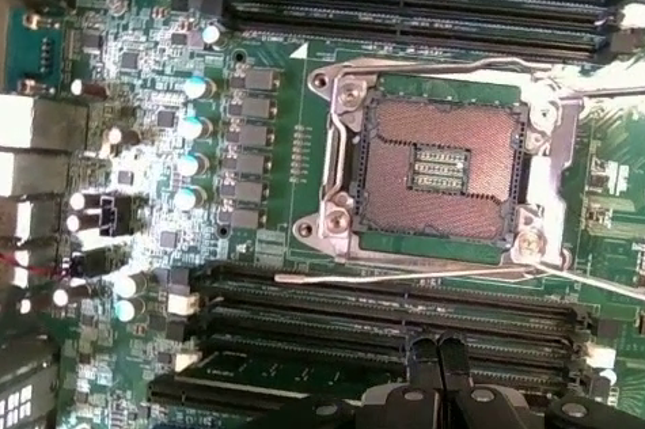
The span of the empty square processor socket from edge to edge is 5.8 cm.
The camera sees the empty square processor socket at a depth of 19.6 cm.
